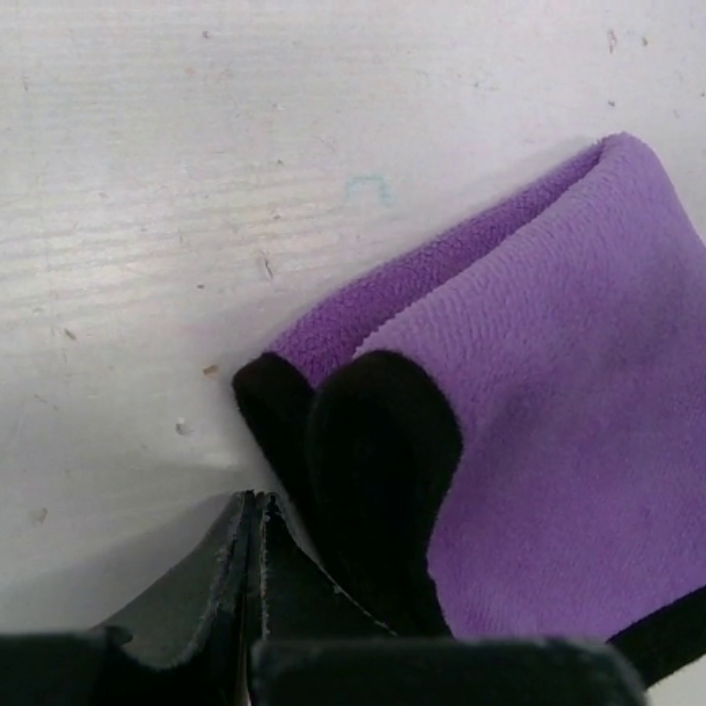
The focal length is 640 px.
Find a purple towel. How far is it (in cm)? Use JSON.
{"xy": [512, 436], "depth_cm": 15.8}
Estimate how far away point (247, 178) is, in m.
0.156
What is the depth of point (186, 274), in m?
0.150
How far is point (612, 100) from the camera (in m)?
0.203
